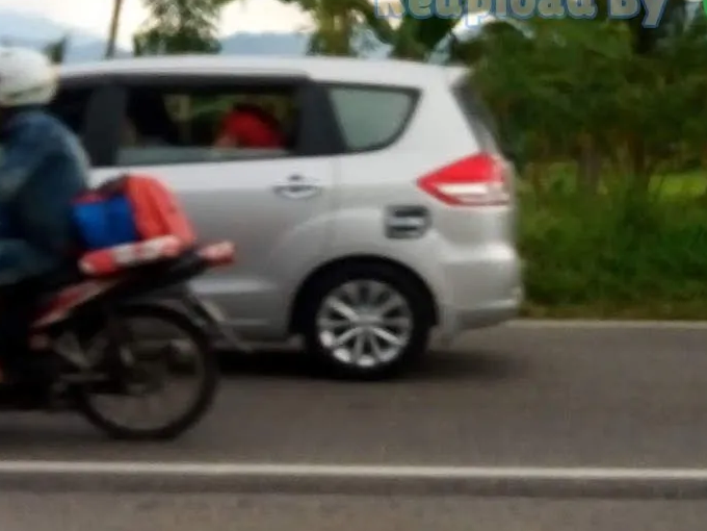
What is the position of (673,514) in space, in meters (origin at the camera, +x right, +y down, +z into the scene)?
(1.17, 0.91, 6.44)

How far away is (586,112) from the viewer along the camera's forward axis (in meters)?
17.7

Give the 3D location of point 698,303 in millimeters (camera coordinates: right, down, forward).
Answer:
(2512, 278, 12922)

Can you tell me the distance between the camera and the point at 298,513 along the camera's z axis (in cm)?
639

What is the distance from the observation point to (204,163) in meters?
9.40

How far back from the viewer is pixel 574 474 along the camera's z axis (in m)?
7.07

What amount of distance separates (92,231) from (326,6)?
10.2m

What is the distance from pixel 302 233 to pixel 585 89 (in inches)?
354

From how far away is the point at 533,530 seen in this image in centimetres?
617

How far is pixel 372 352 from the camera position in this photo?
9459mm

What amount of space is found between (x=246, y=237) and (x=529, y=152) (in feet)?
27.2

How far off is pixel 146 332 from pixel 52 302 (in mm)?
415

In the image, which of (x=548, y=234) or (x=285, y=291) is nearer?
(x=285, y=291)

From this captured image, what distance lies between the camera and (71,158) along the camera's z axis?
7.38 metres

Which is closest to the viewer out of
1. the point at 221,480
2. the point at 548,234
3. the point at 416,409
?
the point at 221,480

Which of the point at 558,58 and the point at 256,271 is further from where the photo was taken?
the point at 558,58

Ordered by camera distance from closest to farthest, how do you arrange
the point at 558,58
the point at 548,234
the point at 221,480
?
the point at 221,480
the point at 548,234
the point at 558,58

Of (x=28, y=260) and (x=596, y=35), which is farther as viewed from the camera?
(x=596, y=35)

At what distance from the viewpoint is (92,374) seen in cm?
747

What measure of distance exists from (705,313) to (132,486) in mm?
6803

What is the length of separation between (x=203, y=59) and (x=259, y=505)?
3.74 m

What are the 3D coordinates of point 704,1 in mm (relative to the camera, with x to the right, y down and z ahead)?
(3450, -2592, 17503)

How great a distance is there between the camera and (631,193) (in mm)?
14623
